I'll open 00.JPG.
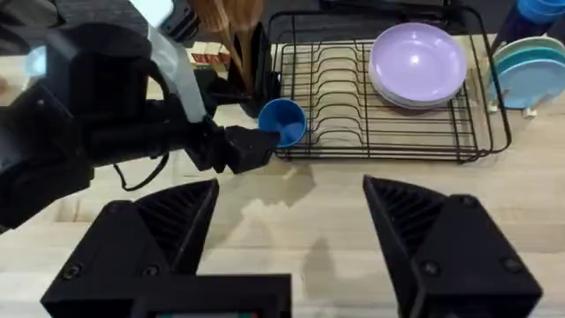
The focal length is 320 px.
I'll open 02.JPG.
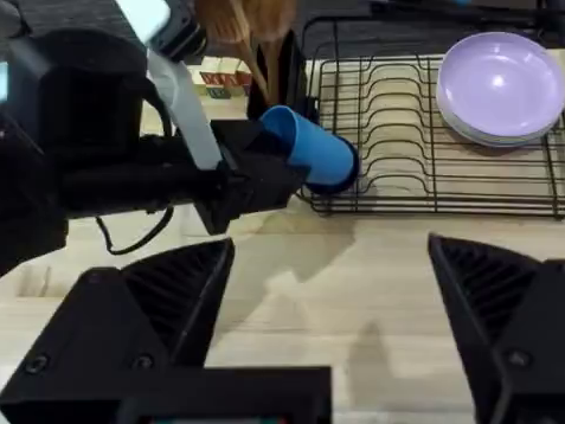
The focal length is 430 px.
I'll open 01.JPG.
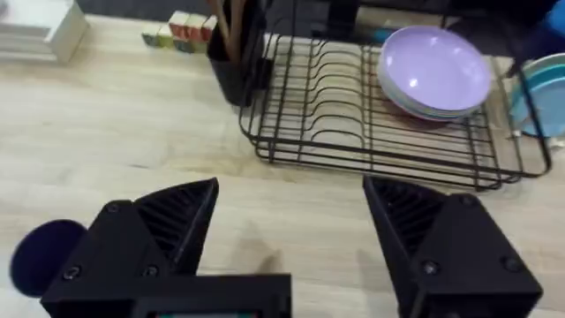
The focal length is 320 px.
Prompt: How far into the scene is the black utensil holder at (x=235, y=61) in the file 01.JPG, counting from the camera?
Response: Roughly 46.4 centimeters.

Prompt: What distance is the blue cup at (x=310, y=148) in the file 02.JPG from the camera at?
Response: It's 44.3 centimeters away.

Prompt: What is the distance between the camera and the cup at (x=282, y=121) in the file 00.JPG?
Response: I'd say 56.9 centimeters.

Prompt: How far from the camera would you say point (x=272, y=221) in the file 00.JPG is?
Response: Its depth is about 57.9 centimeters.

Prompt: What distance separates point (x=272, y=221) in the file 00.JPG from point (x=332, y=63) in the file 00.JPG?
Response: Roughly 35.9 centimeters.

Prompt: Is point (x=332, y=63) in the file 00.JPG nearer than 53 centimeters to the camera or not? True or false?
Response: false

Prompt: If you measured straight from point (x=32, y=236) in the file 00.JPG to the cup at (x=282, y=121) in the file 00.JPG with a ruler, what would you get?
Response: I get 52.3 centimeters.

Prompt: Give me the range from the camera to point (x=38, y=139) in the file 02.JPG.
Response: Point (x=38, y=139) in the file 02.JPG sits about 27.9 centimeters away.

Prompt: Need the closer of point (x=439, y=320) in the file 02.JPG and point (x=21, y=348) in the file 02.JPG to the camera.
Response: Point (x=439, y=320) in the file 02.JPG is the nearer one.

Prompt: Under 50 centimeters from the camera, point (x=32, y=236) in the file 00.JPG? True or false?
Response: false

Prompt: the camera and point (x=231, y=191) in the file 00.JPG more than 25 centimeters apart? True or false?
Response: true

